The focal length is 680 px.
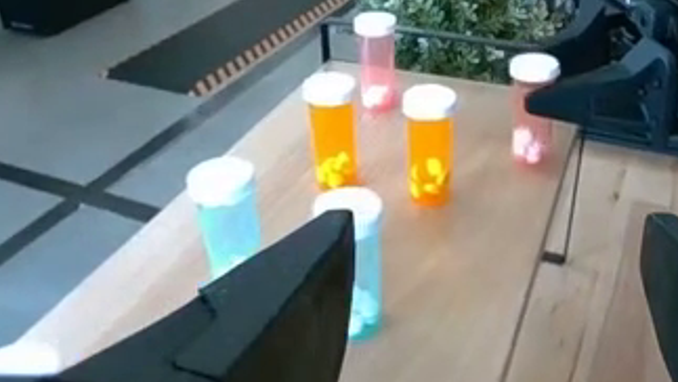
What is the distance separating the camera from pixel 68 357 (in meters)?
0.30

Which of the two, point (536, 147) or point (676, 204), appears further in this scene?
point (676, 204)

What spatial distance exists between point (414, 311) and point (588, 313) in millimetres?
241

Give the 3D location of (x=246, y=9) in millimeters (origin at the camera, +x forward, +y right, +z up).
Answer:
(3399, -445, 898)

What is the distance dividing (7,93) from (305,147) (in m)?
2.68

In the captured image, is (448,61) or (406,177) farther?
(448,61)

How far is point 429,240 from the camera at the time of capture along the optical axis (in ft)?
1.12

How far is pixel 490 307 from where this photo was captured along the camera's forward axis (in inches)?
11.93

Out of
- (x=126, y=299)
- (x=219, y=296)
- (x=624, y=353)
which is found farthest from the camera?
(x=624, y=353)

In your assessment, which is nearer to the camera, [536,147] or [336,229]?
[336,229]

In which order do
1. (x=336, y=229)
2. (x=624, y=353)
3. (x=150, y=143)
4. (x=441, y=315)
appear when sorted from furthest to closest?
(x=150, y=143), (x=624, y=353), (x=441, y=315), (x=336, y=229)

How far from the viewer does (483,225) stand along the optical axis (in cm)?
34.8

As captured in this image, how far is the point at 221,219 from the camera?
29.7cm

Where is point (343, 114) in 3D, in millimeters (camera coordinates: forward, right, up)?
(356, 3, 40)

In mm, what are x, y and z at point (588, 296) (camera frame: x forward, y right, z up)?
(503, 190, -81)

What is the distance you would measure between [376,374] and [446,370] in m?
0.03

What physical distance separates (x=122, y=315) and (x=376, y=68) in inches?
8.46

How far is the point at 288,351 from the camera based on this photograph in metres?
0.07

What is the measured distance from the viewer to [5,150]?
7.955ft

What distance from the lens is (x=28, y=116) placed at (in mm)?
2611

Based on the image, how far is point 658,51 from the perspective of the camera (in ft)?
1.23

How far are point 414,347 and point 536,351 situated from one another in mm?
214

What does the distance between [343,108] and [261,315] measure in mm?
287
